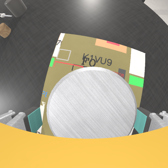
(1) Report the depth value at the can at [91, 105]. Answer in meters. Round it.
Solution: 0.07 m.
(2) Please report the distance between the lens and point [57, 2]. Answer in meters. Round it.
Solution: 0.15 m.
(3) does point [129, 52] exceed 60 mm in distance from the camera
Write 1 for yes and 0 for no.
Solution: 1
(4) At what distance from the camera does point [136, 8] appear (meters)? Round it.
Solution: 0.14 m.
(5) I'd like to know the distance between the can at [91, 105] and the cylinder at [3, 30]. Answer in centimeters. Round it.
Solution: 22 cm.
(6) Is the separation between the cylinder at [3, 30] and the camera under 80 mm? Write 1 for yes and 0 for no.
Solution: 0
